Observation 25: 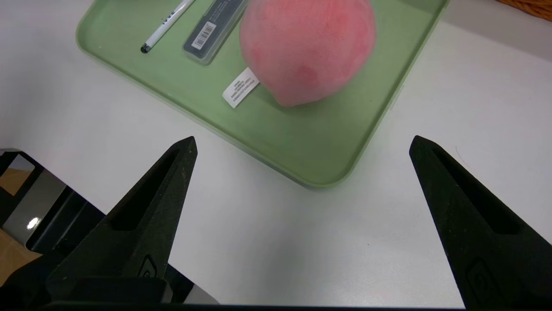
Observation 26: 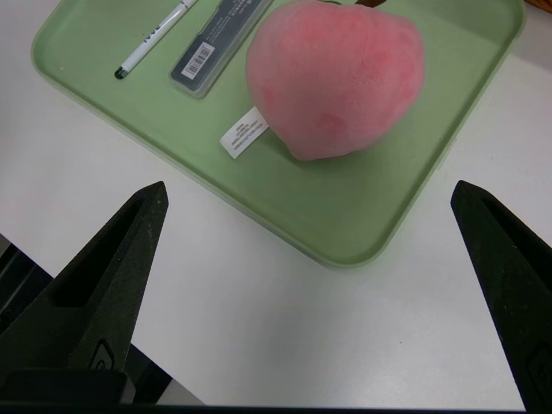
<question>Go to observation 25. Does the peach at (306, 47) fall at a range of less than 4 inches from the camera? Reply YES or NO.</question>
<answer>NO</answer>
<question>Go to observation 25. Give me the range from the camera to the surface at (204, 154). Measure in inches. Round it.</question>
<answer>12 inches</answer>
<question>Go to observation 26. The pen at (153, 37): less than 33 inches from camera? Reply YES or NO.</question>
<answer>YES</answer>
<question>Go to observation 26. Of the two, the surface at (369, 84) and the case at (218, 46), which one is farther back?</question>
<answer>the case at (218, 46)</answer>
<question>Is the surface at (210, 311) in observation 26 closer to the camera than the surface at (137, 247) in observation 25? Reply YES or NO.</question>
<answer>NO</answer>
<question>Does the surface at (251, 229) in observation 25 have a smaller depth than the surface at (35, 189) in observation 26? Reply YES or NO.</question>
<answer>YES</answer>
